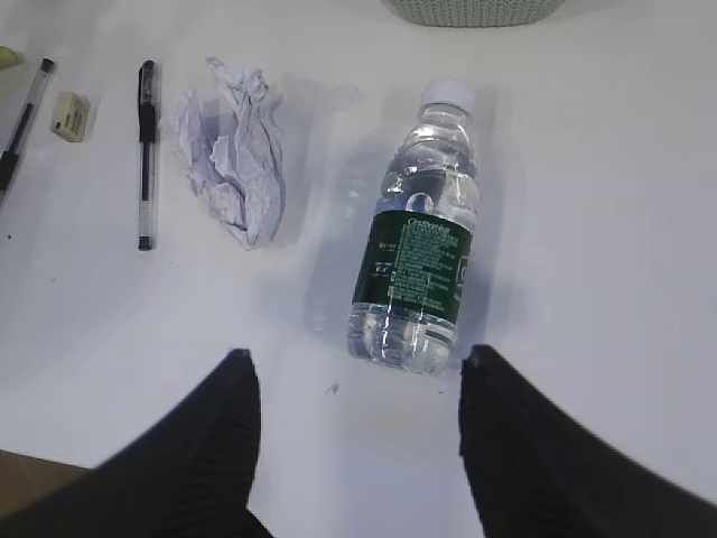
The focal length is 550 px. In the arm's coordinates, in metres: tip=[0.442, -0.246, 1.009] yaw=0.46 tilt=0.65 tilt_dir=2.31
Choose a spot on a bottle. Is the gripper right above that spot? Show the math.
Bottle: pixel (409, 283)
Where the gripper would land: (416, 358)
Error right in the picture: about -0.001 m
Error up in the picture: about 0.040 m
Picture right, in the arm's axes = (cos(yaw), sin(yaw)) = (cos(0.46), sin(0.46)) = (0.896, 0.444)
Picture up, in the arm's axes = (-sin(yaw), cos(yaw)) = (-0.444, 0.896)
Move = error right * picture right + error up * picture up = -0.001 * (0.896, 0.444) + 0.040 * (-0.444, 0.896) = (-0.019, 0.035) m
New position = tip + move = (0.442, -0.246) + (-0.019, 0.035) = (0.423, -0.211) m
Distance to move = sqrt((-0.019)^2 + 0.035^2) = 0.040 m
Lined up (within 0.02 m)? 0.040 >= 0.02, so no
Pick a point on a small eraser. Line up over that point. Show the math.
Small eraser: pixel (71, 117)
Where the gripper would land: (416, 358)
Error right in the picture: about -0.256 m
Error up in the picture: about 0.179 m
Picture right, in the arm's axes = (cos(yaw), sin(yaw)) = (cos(0.46), sin(0.46)) = (0.896, 0.444)
Picture up, in the arm's axes = (-sin(yaw), cos(yaw)) = (-0.444, 0.896)
Move = error right * picture right + error up * picture up = -0.256 * (0.896, 0.444) + 0.179 * (-0.444, 0.896) = (-0.309, 0.047) m
New position = tip + move = (0.442, -0.246) + (-0.309, 0.047) = (0.133, -0.199) m
Distance to move = sqrt((-0.309)^2 + 0.047^2) = 0.313 m
Lined up before moving (within 0.02 m)? 0.313 >= 0.02, so no
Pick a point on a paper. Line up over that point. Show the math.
Paper: pixel (232, 168)
Where the gripper would land: (416, 358)
Error right in the picture: about -0.116 m
Error up in the picture: about 0.120 m
Picture right, in the arm's axes = (cos(yaw), sin(yaw)) = (cos(0.46), sin(0.46)) = (0.896, 0.444)
Picture up, in the arm's axes = (-sin(yaw), cos(yaw)) = (-0.444, 0.896)
Move = error right * picture right + error up * picture up = -0.116 * (0.896, 0.444) + 0.120 * (-0.444, 0.896) = (-0.157, 0.056) m
New position = tip + move = (0.442, -0.246) + (-0.157, 0.056) = (0.285, -0.190) m
Distance to move = sqrt((-0.157)^2 + 0.056^2) = 0.167 m
Lined up before moving (within 0.02 m)? 0.167 >= 0.02, so no
